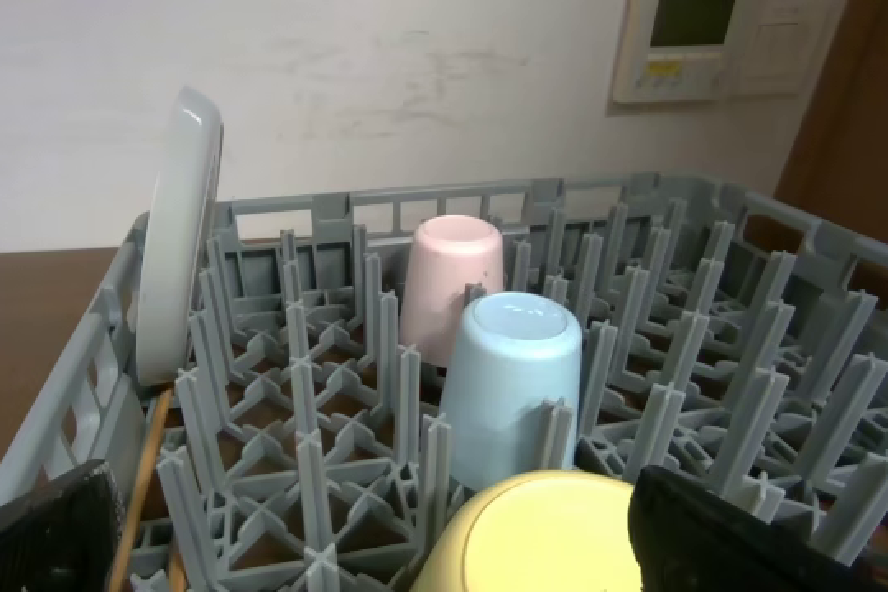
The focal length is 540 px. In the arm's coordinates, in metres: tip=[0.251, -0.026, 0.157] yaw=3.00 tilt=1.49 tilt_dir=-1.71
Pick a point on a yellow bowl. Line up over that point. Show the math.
Yellow bowl: pixel (535, 536)
Where the gripper would land: below the image
Error right in the image ≈ 0.051 m
Error up in the image ≈ 0.048 m
Image right, in the arm's axes = (cos(yaw), sin(yaw)) = (cos(3.00), sin(3.00)) = (-0.990, 0.141)
Image up, in the arm's axes = (-sin(yaw), cos(yaw)) = (-0.141, -0.990)
Move = error right × image right + error up × image up = 0.051 × (-0.990, 0.141) + 0.048 × (-0.141, -0.990) = (-0.057, -0.040) m
Goal = tip + move = (0.251, -0.026) + (-0.057, -0.040) = (0.194, -0.066) m
Distance to move = √((-0.057)² + (-0.040)²) = 0.070 m
Lined up already (within 0.02 m)? 0.070 ≥ 0.02, so no
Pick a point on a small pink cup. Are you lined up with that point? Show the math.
Small pink cup: pixel (459, 244)
Where the gripper would land: below the image
Error right in the image ≈ 0.050 m
Error up in the image ≈ 0.238 m
Image right, in the arm's axes = (cos(yaw), sin(yaw)) = (cos(3.00), sin(3.00)) = (-0.990, 0.141)
Image up, in the arm's axes = (-sin(yaw), cos(yaw)) = (-0.141, -0.990)
Move = error right × image right + error up × image up = 0.050 × (-0.990, 0.141) + 0.238 × (-0.141, -0.990) = (-0.083, -0.229) m
Goal = tip + move = (0.251, -0.026) + (-0.083, -0.229) = (0.168, -0.255) m
Distance to move = √((-0.083)² + (-0.229)²) = 0.244 m
Lined up (within 0.02 m)? 0.244 ≥ 0.02, so no
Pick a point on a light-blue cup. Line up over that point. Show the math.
Light-blue cup: pixel (517, 346)
Where the gripper would land: below the image
Error right in the image ≈ 0.061 m
Error up in the image ≈ 0.129 m
Image right, in the arm's axes = (cos(yaw), sin(yaw)) = (cos(3.00), sin(3.00)) = (-0.990, 0.141)
Image up, in the arm's axes = (-sin(yaw), cos(yaw)) = (-0.141, -0.990)
Move = error right × image right + error up × image up = 0.061 × (-0.990, 0.141) + 0.129 × (-0.141, -0.990) = (-0.079, -0.119) m
Goal = tip + move = (0.251, -0.026) + (-0.079, -0.119) = (0.172, -0.145) m
Distance to move = √((-0.079)² + (-0.119)²) = 0.143 m
Lined up already (within 0.02 m)? 0.143 ≥ 0.02, so no
